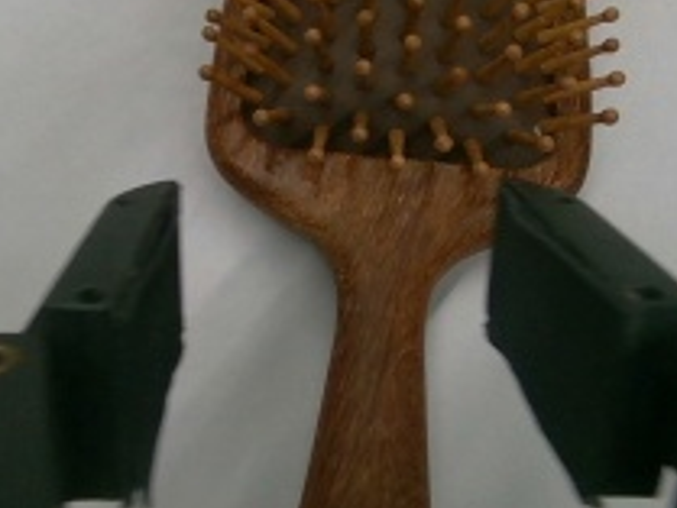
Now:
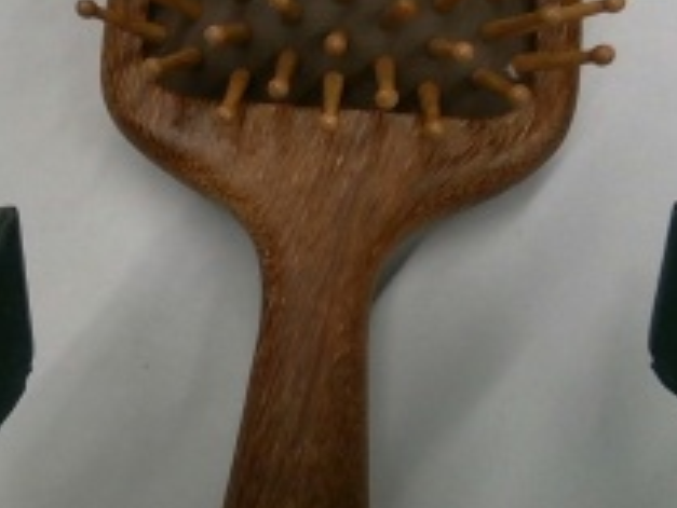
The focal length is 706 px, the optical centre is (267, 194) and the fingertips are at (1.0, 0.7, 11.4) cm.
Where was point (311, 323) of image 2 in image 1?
[380, 326]
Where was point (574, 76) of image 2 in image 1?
[588, 135]
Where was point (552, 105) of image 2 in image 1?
[570, 159]
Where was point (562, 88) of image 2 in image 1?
[578, 146]
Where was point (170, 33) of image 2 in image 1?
[265, 96]
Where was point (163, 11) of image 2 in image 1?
[260, 79]
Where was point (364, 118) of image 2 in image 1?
[420, 166]
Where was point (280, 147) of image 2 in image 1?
[352, 187]
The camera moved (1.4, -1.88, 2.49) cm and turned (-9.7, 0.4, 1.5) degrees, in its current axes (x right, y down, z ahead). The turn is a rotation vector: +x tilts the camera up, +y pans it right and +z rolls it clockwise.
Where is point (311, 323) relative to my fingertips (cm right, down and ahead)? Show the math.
Same point in image 1: (380, 326)
Lens distortion: small
Corrected for the turn = (380, 326) rotated by (9.7, -0.4, -1.5) degrees = (375, 202)
Shift in y = 202 - 323 = -121 px
Pixels from centre = 202 - 194 = 8 px
Depth = (focal length × move down - pixels from centre × move ahead) / shift = (706 × (-1.88) - 8 × 2.49) / (-121) = (-1327.28 - 19.92) / (-121) = -1347.2 / (-121) = 11.1 cm
Right of the camera = (x - centre x) × depth / focal length = (311 - 267) × 11.1 / 706 = 0.7 cm
Down from the camera = (y - centre y) × depth / focal length = (323 - 194) × 11.1 / 706 = 2.0 cm
From the fingertips = (right, down, depth) - fingertips = (0.7, 2.0, 11.1) - (1.0, 0.7, 11.4) = (-0.3, 1.3, -0.3) cm
Would closing now pinch that exact spot? maybe
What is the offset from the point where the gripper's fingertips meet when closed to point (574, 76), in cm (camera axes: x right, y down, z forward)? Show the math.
Same point in image 1: (588, 135)
Lens distortion: small
Corrected for the turn = (588, 135) rotated by (9.7, -0.4, -1.5) degrees = (588, 3)
Shift in y = 3 - 76 = -73 px
Pixels from centre = 3 - 194 = -191 px
Depth = (focal length × move down - pixels from centre × move ahead) / shift = (706 × (-1.88) - (-191) × 2.49) / (-73) = (-1327.28 - (-475.59)) / (-73) = -851.69 / (-73) = 11.7 cm
Right of the camera = (x - centre x) × depth / focal length = (574 - 267) × 11.7 / 706 = 5.1 cm
Down from the camera = (y - centre y) × depth / focal length = (76 - 194) × 11.7 / 706 = -2.0 cm
From the fingertips = (right, down, depth) - fingertips = (5.1, -2.0, 11.7) - (1.0, 0.7, 11.4) = (4.1, -2.7, 0.3) cm
Would closing now pinch that exact spot? no
